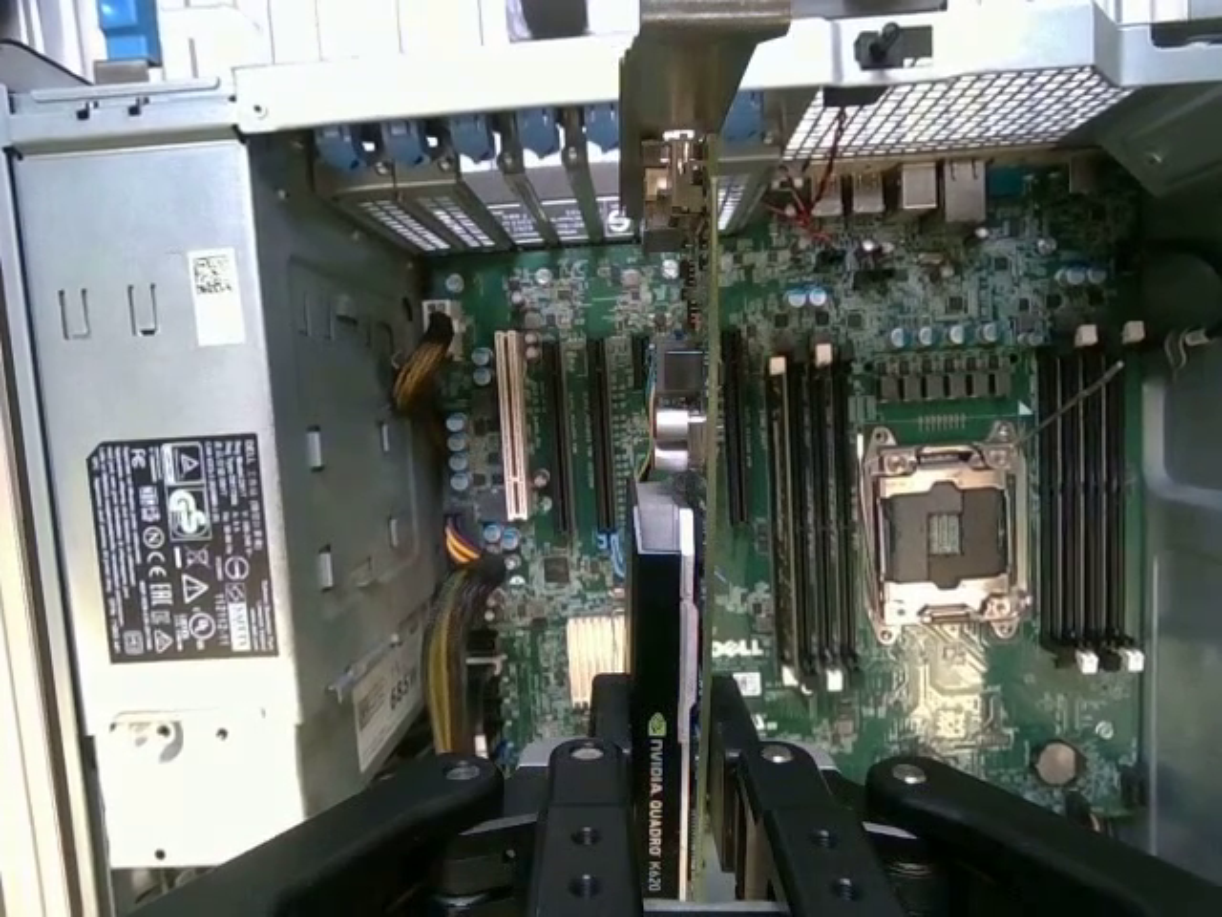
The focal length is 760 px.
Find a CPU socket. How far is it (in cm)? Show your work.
Position in the image: (944, 507)
Opposite edges: (942, 446), (950, 622)
Span in the image = sqrt((950 - 942)^2 + (622 - 446)^2) = 176 px
Actual span: about 8.2 cm
Distance from the camera = focal length * actual span / span in the image = 760 * 8.2 / 176 = 35.4 cm
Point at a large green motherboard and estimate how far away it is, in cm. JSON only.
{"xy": [940, 316], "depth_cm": 34.0}
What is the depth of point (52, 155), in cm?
20.5
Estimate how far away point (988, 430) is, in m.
0.34
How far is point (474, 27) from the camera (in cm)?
35.8
